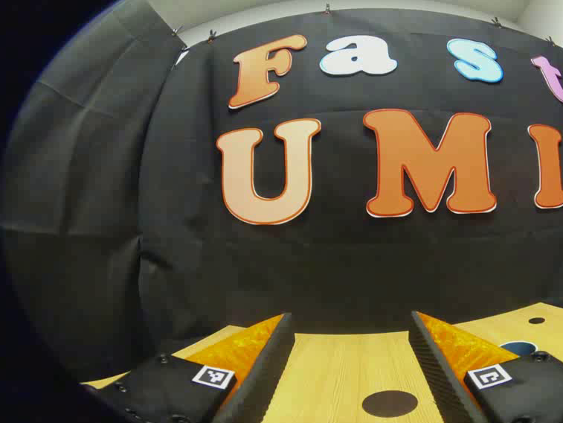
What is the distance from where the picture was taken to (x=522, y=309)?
33.7 cm

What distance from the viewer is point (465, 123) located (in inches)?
17.52

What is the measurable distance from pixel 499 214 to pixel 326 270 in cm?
49.1

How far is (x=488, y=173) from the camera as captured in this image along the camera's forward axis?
0.427 m

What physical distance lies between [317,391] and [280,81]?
2.712 feet

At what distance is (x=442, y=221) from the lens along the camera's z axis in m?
0.472

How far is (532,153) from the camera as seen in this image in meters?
0.370

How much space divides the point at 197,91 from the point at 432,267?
0.949 m

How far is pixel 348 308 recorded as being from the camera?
54.8 cm

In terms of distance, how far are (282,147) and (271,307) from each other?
0.486m

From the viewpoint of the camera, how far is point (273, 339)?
0.106 metres

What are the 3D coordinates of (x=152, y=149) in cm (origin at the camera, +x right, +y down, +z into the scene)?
(-44.7, -22.3, 68.5)

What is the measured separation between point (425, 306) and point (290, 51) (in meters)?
0.954

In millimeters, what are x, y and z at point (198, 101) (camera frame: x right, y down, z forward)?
(-310, -405, 696)

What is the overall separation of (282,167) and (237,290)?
1.328ft

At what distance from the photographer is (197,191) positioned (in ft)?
2.251

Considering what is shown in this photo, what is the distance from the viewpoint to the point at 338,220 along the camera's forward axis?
0.561 m

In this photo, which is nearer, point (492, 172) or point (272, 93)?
point (492, 172)

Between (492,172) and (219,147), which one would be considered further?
(219,147)

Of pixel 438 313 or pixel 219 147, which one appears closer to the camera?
pixel 438 313

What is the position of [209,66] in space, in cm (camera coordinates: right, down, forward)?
(-31.5, -58.4, 69.9)
